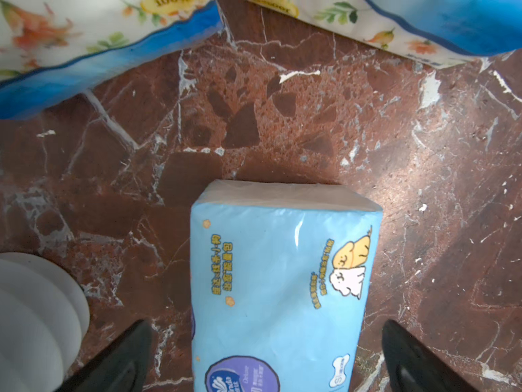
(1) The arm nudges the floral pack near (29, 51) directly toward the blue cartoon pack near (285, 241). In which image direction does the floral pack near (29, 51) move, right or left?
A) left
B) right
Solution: B
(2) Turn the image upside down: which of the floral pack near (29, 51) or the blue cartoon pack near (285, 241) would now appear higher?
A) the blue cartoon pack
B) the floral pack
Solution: A
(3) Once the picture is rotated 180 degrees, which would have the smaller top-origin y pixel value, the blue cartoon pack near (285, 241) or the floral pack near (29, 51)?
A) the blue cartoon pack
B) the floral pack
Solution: A
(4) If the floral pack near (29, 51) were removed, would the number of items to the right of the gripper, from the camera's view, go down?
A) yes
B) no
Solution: B
